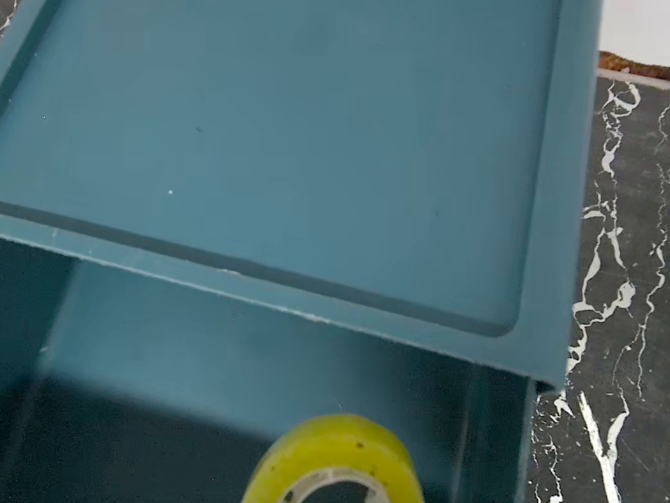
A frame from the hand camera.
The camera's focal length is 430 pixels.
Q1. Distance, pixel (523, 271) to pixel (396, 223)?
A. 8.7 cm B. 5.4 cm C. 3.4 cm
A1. C

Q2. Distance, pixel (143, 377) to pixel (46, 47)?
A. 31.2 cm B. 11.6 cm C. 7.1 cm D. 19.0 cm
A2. B

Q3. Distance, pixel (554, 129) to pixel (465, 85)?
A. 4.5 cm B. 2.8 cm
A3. B

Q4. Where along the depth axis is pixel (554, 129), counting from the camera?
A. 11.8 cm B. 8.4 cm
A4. A

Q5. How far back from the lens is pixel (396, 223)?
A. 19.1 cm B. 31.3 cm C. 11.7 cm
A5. C

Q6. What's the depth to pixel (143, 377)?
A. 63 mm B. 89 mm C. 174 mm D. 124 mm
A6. C

